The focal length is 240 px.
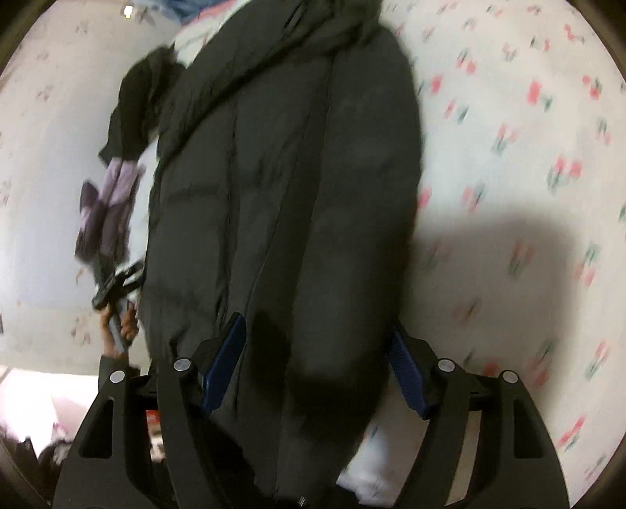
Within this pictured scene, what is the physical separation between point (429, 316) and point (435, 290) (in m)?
0.015

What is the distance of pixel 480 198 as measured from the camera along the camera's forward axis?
0.106m

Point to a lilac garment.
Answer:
(105, 204)

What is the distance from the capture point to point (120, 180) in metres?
0.556

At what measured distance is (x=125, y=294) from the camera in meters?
0.451

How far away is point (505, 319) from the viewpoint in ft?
0.305

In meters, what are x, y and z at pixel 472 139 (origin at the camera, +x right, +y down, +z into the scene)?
(0.095, -0.069, 0.106)

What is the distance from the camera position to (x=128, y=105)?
541mm

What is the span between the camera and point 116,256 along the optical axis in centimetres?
56.6

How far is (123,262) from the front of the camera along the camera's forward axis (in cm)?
57.6

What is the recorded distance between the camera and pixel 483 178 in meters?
0.104

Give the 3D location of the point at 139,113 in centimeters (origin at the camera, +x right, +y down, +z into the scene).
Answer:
(-63.0, -52.6, 60.0)

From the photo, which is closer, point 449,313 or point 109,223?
point 449,313

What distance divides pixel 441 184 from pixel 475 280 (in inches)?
2.26

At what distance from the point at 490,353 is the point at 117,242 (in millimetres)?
846

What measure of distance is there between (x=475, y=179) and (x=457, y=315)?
77 millimetres

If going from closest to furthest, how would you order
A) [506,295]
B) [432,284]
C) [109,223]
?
[506,295] → [432,284] → [109,223]

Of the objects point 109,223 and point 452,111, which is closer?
point 452,111

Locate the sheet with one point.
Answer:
[527, 156]
